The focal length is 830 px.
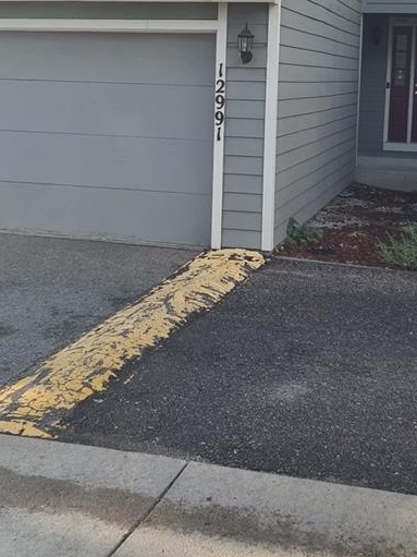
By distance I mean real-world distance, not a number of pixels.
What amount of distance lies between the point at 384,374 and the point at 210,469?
1.57m

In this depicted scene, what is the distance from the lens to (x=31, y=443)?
4.00 metres

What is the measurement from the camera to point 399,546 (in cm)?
322

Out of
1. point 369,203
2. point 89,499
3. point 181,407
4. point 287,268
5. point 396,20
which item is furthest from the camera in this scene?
point 396,20

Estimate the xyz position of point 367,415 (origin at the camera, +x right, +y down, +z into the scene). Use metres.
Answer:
(0.80, 0.67, 4.37)

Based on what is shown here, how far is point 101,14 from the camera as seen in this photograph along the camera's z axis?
7755 millimetres

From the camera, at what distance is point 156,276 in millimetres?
6985

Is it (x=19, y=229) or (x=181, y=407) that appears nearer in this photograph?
(x=181, y=407)

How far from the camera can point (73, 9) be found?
779 cm

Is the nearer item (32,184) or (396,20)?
(32,184)

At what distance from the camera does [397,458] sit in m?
3.93

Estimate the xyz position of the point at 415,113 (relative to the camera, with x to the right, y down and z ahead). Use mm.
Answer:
(3326, -2655, 13282)

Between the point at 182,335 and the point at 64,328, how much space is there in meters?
0.79

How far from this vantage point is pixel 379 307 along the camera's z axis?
20.4ft

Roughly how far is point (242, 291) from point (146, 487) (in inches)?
123

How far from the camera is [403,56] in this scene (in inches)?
520

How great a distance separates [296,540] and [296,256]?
4.63 meters

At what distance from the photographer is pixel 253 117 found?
7489mm

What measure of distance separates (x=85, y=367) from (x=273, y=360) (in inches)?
44.5

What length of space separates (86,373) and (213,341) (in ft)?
3.19

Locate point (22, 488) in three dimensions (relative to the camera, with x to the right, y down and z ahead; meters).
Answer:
(-0.78, 0.86, 3.58)

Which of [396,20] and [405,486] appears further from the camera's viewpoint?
[396,20]

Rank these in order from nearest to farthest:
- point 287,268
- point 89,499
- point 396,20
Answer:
point 89,499
point 287,268
point 396,20
